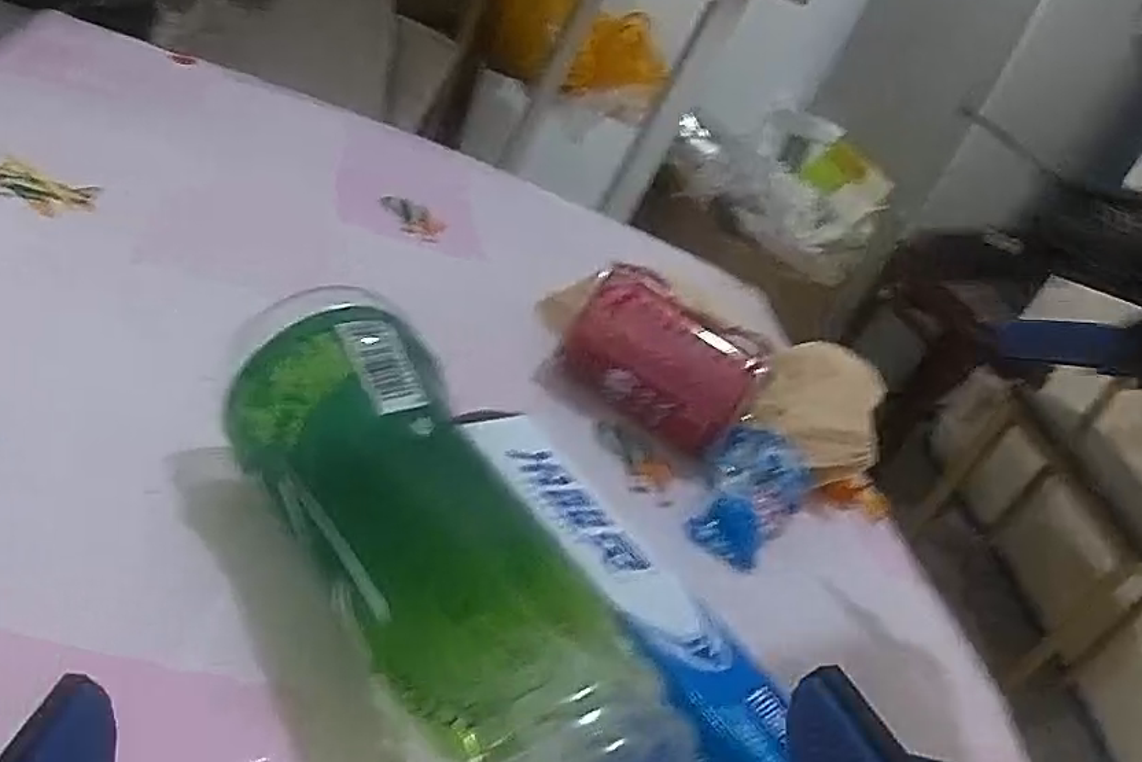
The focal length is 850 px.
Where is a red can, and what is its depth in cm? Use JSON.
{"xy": [681, 378], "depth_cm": 37.4}
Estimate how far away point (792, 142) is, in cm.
199.5
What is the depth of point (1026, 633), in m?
1.42
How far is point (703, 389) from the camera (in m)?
0.37
